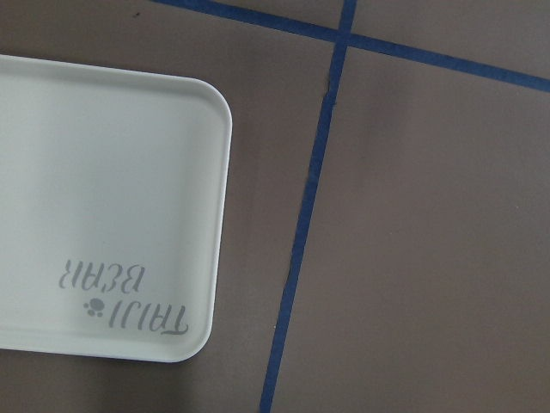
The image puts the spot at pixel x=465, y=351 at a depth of 35.0 centimetres.
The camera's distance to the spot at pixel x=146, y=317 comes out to 32.6 centimetres.
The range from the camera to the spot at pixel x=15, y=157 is 30.7 centimetres.
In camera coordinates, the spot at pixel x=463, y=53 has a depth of 32.5 centimetres.
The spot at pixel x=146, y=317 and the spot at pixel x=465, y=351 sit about 27.7 centimetres from each other.
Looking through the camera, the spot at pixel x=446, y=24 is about 32.2 centimetres away.
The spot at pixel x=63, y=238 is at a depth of 31.5 centimetres.
